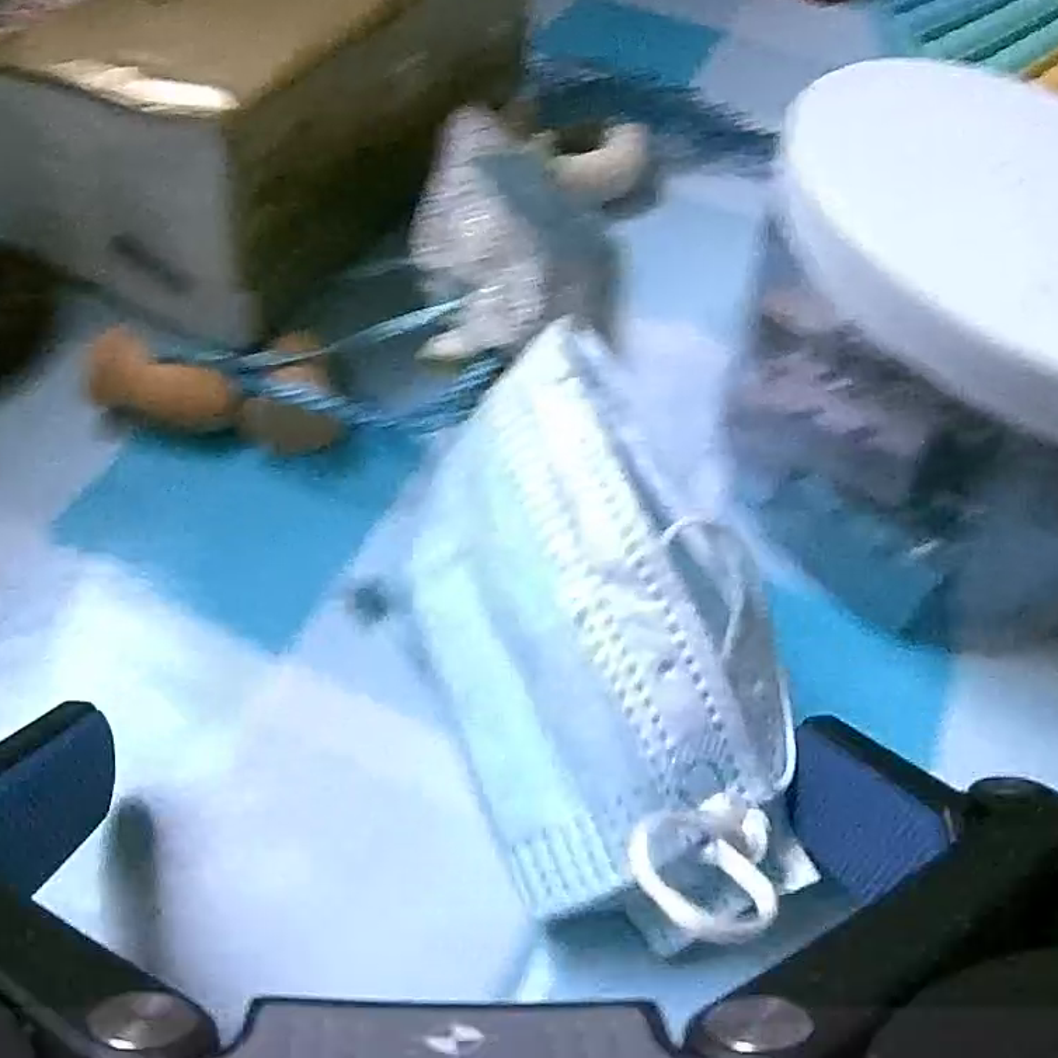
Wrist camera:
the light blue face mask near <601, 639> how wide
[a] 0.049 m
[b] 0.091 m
a

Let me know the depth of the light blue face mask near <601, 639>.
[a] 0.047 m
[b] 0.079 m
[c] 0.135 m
c

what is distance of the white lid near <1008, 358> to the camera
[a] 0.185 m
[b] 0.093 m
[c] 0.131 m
c

